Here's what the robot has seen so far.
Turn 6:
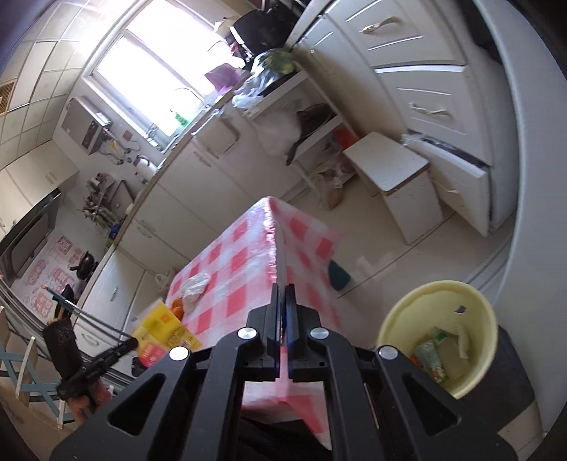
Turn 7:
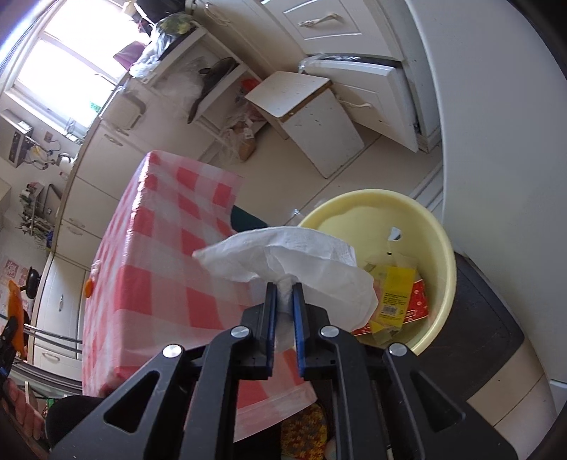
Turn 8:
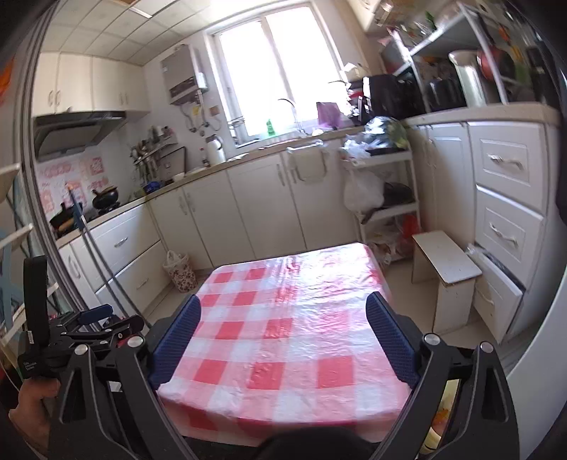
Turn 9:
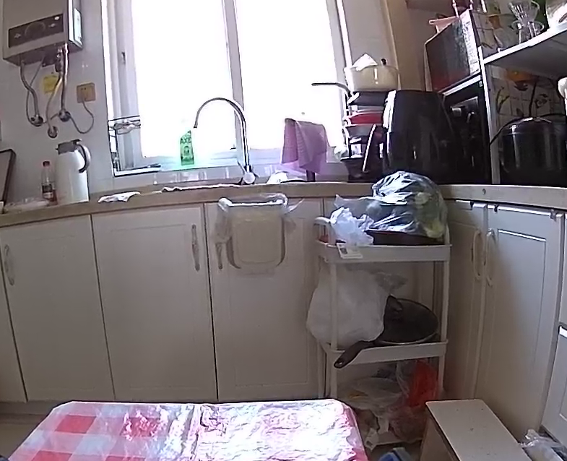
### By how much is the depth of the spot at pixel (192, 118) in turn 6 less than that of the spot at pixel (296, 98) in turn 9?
47.7 cm.

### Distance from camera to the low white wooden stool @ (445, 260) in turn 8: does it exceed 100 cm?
No.

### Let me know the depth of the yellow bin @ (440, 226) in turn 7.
18.3 cm.

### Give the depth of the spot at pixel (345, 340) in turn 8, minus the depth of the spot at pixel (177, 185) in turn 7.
-9.9 cm.

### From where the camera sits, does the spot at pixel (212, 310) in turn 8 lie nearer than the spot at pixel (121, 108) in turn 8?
Yes.

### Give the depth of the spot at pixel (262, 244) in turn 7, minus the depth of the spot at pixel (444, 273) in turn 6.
-40.0 cm.

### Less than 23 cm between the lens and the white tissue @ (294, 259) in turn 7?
Yes.

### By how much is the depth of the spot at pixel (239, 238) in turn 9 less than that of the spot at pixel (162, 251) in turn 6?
26.4 cm.

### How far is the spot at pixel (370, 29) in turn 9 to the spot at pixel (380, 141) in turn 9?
78.0 cm.

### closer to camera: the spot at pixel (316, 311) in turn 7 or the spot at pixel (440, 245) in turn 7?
The spot at pixel (316, 311) in turn 7.

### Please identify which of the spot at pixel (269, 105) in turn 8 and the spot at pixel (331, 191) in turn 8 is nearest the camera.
The spot at pixel (331, 191) in turn 8.

